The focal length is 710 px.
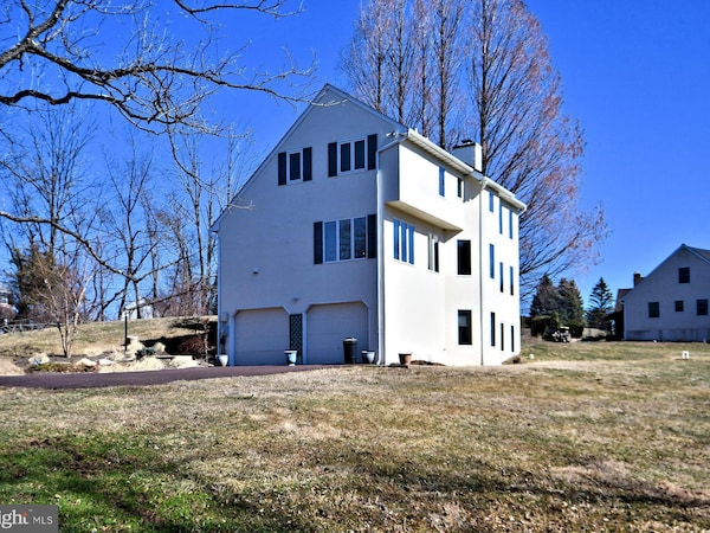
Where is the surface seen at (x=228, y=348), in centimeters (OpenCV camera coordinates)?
(-420, 274, 2350)

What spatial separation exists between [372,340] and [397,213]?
3921 millimetres

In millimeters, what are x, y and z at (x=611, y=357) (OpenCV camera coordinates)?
(11359, 4013, 31421)

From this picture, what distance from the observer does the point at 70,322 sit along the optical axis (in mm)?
25136

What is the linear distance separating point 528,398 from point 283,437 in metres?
6.21

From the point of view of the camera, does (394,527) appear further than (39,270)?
No

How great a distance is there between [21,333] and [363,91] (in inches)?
726

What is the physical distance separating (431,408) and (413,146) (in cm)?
1124

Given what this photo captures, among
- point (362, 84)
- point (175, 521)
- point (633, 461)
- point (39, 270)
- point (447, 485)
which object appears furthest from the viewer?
point (362, 84)

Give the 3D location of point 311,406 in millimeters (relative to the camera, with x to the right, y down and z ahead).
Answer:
(-684, 2219, 11183)

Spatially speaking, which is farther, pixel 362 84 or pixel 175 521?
pixel 362 84

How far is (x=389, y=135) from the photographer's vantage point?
67.2ft

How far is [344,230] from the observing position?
69.6 ft

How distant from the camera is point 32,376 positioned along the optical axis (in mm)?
15967

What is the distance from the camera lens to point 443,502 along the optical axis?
7.24 m

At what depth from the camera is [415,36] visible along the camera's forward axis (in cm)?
3035

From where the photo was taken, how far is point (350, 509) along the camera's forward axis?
6.87 meters

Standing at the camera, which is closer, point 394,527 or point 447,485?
point 394,527

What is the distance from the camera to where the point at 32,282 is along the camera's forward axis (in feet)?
81.6

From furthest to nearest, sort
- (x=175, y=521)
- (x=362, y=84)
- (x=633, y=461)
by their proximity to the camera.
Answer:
(x=362, y=84) → (x=633, y=461) → (x=175, y=521)

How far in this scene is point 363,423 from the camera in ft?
33.9

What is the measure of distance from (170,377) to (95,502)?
29.3ft

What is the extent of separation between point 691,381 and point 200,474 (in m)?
14.1
